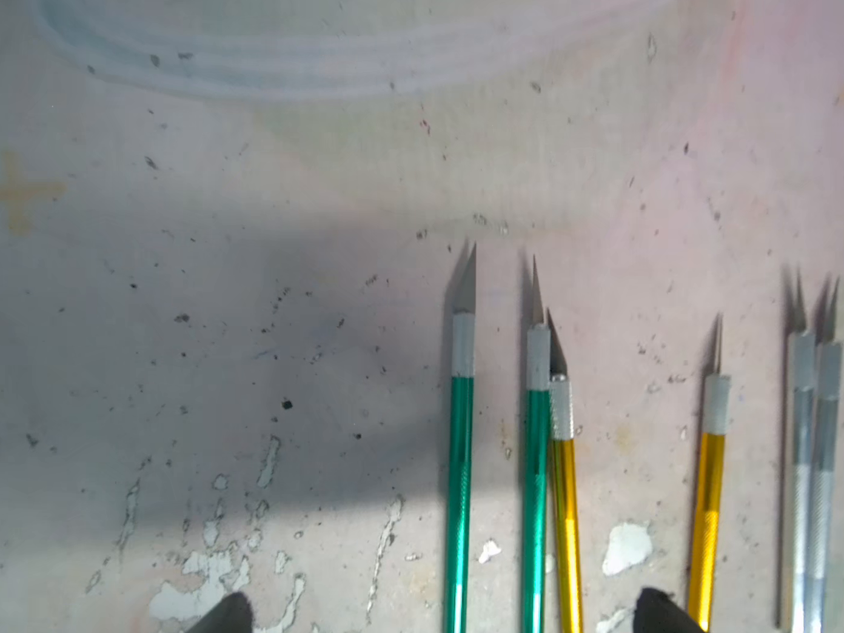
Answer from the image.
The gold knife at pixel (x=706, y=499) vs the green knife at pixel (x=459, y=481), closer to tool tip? the green knife
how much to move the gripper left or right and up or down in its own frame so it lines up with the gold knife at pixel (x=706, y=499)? right by 9.9 cm / down by 2.3 cm
